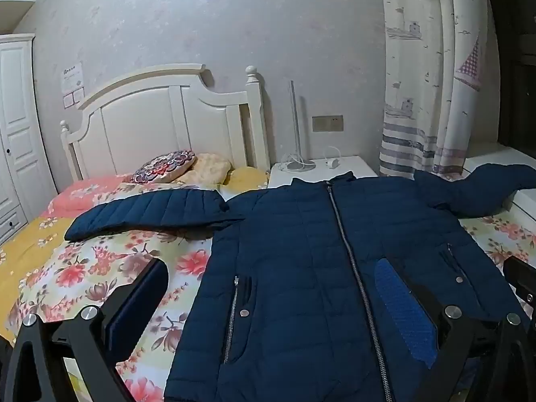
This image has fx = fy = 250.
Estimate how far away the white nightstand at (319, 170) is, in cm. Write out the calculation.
Actual size ≈ 51.3 cm
Edge pixels: (270, 176), (368, 165)
Apparent size = √((368 − 270)² + (176 − 165)²) = 99 px
Distance from the camera = focal length × actual size ÷ apparent size = 250 × 51.3 ÷ 99 = 129.5 cm
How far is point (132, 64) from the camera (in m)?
1.232
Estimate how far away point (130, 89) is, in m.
1.261
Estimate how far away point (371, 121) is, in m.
1.292
